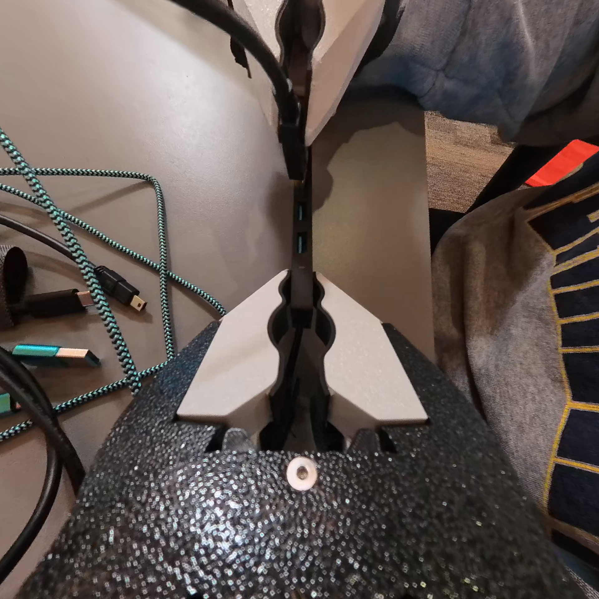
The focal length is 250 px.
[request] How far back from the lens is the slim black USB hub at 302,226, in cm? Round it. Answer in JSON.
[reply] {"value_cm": 13}
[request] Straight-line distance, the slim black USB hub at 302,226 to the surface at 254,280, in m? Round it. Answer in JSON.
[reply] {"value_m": 0.05}
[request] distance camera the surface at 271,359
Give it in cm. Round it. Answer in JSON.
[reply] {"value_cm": 8}
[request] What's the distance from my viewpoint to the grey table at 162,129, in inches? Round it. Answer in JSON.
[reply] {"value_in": 7}
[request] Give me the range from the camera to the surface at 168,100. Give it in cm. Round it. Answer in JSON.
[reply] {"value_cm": 19}
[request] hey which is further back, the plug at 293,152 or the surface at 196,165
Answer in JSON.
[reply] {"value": "surface at 196,165"}
